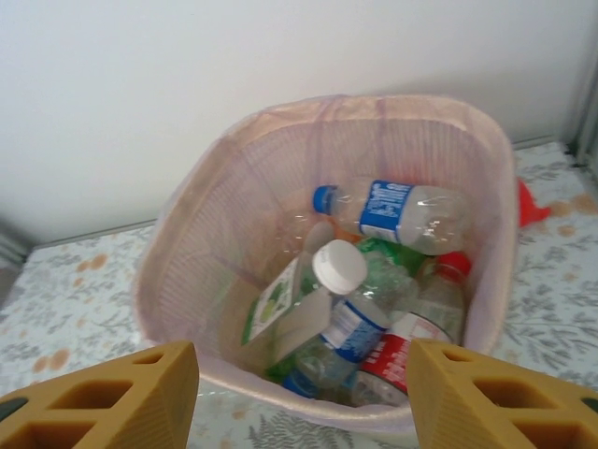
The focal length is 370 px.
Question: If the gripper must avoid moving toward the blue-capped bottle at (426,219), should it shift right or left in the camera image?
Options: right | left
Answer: left

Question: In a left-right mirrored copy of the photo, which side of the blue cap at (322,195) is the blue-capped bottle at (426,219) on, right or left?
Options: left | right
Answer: left

